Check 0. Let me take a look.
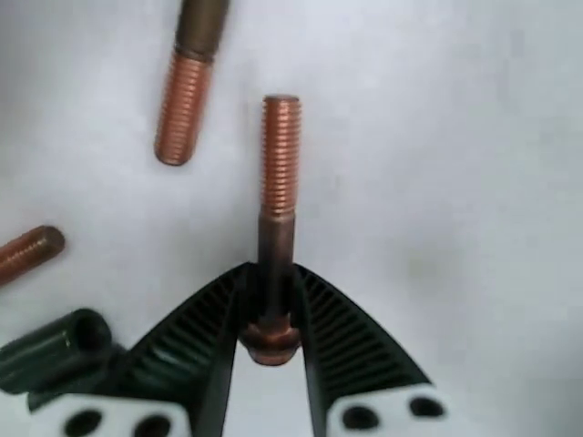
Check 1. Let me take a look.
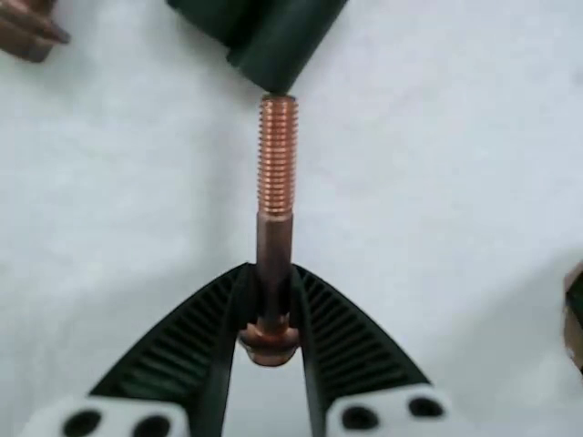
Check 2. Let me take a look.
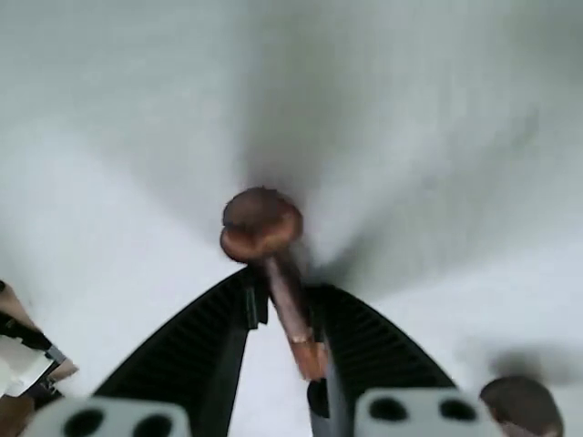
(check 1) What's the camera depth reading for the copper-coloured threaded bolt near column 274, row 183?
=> 111mm
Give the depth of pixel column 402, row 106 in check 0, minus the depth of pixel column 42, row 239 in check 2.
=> -67mm
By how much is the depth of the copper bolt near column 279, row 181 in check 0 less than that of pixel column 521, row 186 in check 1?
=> 46mm
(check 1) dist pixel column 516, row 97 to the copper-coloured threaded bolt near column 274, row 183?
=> 92mm
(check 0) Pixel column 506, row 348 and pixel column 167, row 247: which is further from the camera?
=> Pixel column 506, row 348
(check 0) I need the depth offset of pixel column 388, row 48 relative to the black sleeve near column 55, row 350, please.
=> -25mm
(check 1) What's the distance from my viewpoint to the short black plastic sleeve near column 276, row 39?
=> 103mm
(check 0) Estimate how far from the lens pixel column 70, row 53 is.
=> 99mm
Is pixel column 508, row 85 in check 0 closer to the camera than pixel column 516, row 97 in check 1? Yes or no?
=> Yes
